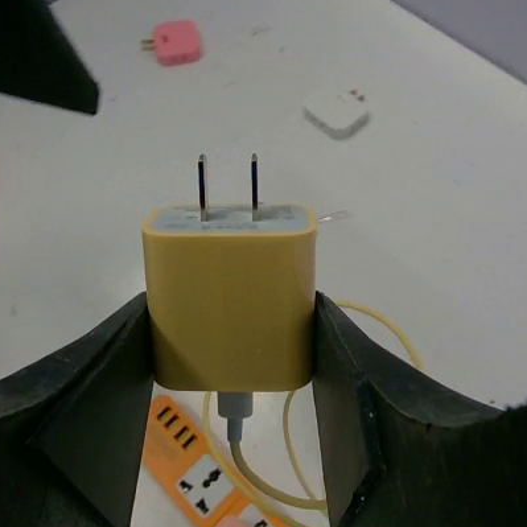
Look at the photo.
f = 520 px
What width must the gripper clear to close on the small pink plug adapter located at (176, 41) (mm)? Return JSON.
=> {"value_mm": 79}
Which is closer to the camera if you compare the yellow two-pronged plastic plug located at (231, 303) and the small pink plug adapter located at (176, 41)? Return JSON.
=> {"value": "yellow two-pronged plastic plug"}
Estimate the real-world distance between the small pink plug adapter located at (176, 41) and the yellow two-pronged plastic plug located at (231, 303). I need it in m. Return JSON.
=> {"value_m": 0.612}
